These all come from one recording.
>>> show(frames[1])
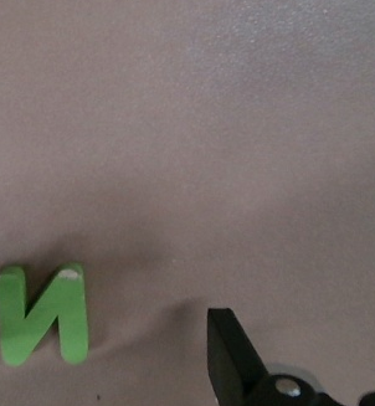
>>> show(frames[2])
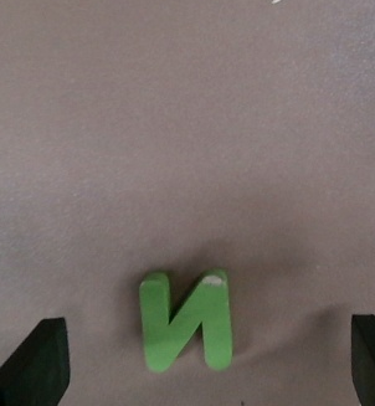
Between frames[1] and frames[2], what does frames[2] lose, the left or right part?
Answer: right
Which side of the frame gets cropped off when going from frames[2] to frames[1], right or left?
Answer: left
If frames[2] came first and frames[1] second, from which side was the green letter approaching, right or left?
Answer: right
